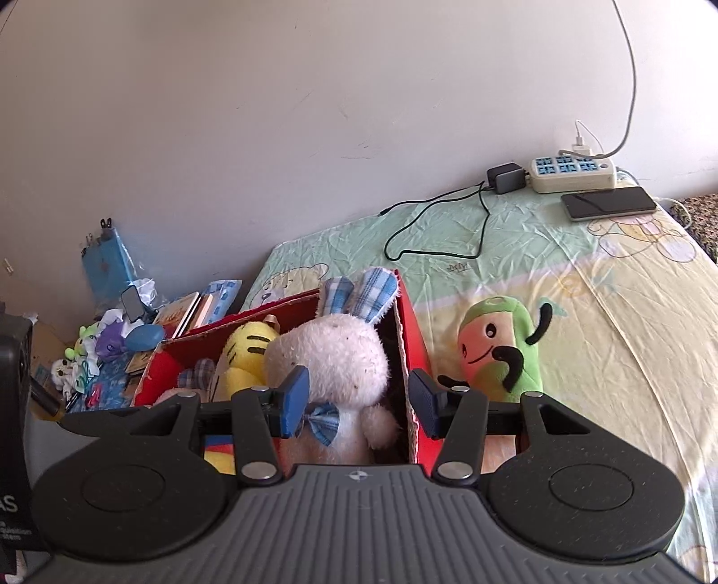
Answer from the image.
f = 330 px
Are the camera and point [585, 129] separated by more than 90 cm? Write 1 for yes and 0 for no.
0
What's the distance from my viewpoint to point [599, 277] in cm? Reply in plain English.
The distance from the camera to point [599, 277] is 33.2 cm.
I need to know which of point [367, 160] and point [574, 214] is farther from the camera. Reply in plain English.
As for point [367, 160] and point [574, 214], the farther away is point [367, 160].
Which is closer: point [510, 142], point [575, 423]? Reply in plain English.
Comparing point [510, 142] with point [575, 423], the nearer to the camera is point [575, 423].
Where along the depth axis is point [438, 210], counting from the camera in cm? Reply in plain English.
The depth of point [438, 210] is 59.5 cm.
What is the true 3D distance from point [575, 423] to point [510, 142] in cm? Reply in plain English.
In the real scene, point [575, 423] and point [510, 142] are separated by 62.6 cm, point to point.
